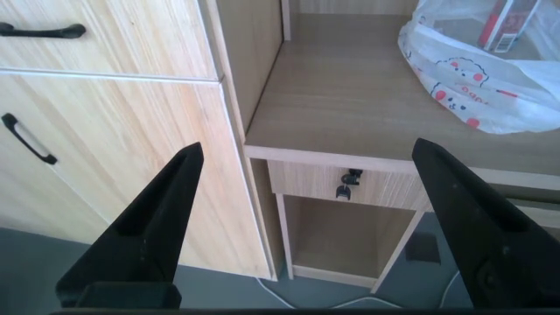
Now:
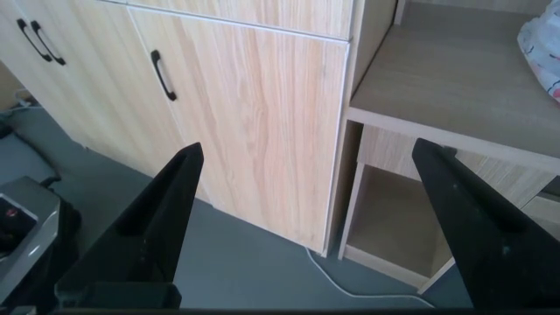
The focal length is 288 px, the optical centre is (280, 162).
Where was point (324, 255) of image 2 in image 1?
[274, 280]
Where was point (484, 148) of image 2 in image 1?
[384, 165]
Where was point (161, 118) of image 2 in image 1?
[50, 182]
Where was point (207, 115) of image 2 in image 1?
[100, 173]
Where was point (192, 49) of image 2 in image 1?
[51, 108]
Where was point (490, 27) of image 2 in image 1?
[375, 32]
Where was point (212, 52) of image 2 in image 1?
[76, 108]
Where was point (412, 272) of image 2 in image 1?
[360, 277]
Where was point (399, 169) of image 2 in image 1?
[315, 193]
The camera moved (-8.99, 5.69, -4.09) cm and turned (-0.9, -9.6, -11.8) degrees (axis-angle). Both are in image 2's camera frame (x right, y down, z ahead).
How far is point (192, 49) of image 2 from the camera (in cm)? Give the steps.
Same point in image 1: (51, 108)
Lens distortion: small
Corrected for the turn = (51, 108) rotated by (0.9, 9.6, 11.8) degrees = (134, 73)
Parallax in x = 134 − 192 = -58 px
Pixels from centre = 134 − 280 = -146 px
Depth = (focal length × move right − pixels from centre × move ahead) ÷ parallax = (288 × (-8.99) − (-146) × (-4.09)) ÷ (-58) = (-2589.12 − 597.14) ÷ (-58) = -3186.26 ÷ (-58) = 54.9 cm
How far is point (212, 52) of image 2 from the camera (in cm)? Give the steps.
Same point in image 1: (76, 108)
Lens distortion: small
Corrected for the turn = (76, 108) rotated by (0.9, 9.6, 11.8) degrees = (154, 76)
Parallax in x = 154 − 212 = -58 px
Pixels from centre = 154 − 280 = -126 px
Depth = (focal length × move right − pixels from centre × move ahead) ÷ parallax = (288 × (-8.99) − (-126) × (-4.09)) ÷ (-58) = (-2589.12 − 515.34) ÷ (-58) = -3104.46 ÷ (-58) = 53.5 cm
